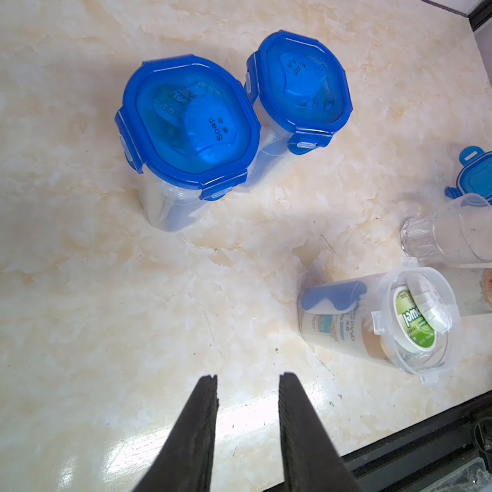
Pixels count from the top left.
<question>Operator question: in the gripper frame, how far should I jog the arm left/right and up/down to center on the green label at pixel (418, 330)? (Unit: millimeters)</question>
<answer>right 127 mm and down 61 mm</answer>
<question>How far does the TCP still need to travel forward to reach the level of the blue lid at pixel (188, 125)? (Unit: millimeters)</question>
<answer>114 mm</answer>
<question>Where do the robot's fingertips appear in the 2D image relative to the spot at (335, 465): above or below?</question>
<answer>above</answer>
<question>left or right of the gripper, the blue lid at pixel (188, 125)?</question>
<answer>left</answer>
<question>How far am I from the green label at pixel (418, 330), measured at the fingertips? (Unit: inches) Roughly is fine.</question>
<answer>7 in</answer>
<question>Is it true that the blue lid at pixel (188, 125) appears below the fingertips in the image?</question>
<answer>no</answer>
